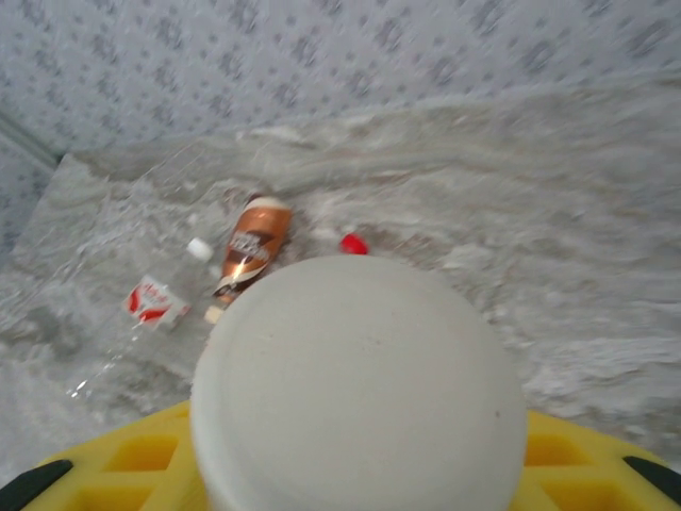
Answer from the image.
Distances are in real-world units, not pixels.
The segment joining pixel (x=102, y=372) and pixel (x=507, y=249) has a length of 52.1 centimeters.
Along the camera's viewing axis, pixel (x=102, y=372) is 53.5 centimeters out.
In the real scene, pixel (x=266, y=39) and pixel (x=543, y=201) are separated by 40.3 centimeters, point to point.
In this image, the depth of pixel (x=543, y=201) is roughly 46.0 centimeters.
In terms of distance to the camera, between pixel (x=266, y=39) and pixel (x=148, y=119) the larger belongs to pixel (x=148, y=119).
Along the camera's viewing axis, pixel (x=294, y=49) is 55.2 centimeters out.
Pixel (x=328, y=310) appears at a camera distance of 6.6 centimeters.
